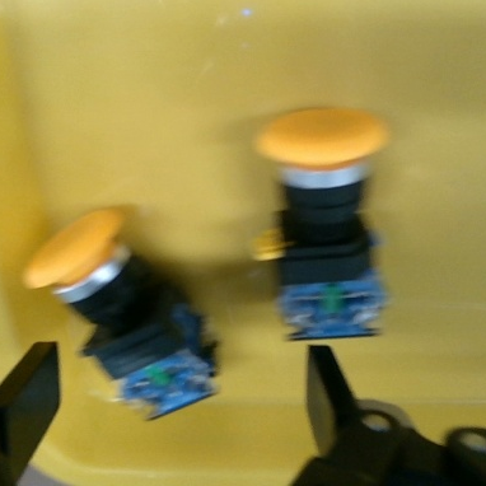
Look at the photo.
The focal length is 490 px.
Operator: Bucketing x into two bins where bin 0 is the left half, which does the part of the yellow tray at (x=96, y=54) fall in, column 0 or column 1?
Robot: column 0
Operator: If you ran np.flipud on the photo, which side would the yellow tray at (x=96, y=54) appear on, right or left?
Robot: left
